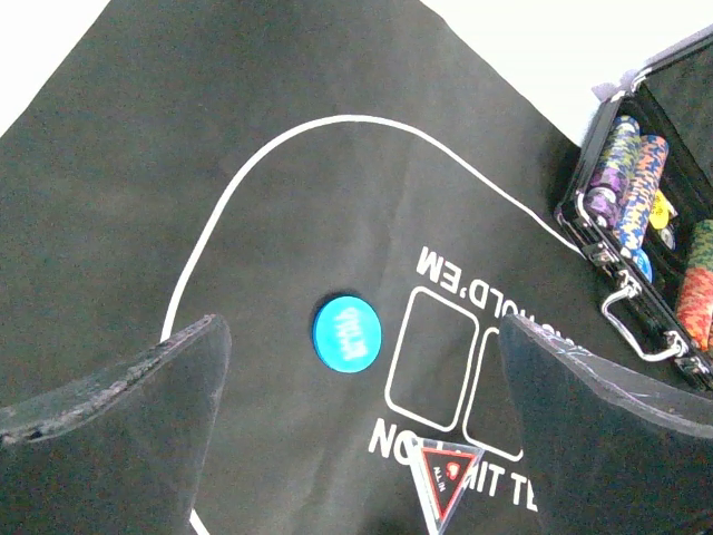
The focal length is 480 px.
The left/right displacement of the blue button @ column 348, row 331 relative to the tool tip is 10 mm to the left.
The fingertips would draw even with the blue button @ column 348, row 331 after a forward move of 88 mm.
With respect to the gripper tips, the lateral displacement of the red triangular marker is 57 mm to the right.
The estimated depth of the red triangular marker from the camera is 336 mm.
